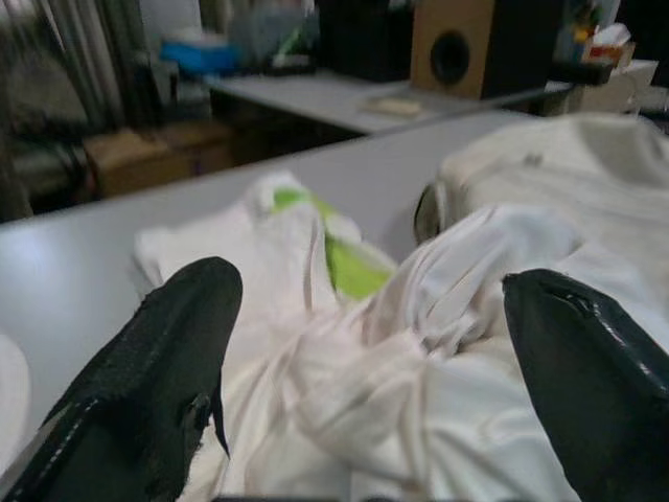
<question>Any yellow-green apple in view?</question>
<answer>No.</answer>
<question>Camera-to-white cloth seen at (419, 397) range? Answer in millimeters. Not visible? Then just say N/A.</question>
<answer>168</answer>
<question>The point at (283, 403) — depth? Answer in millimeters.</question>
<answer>195</answer>
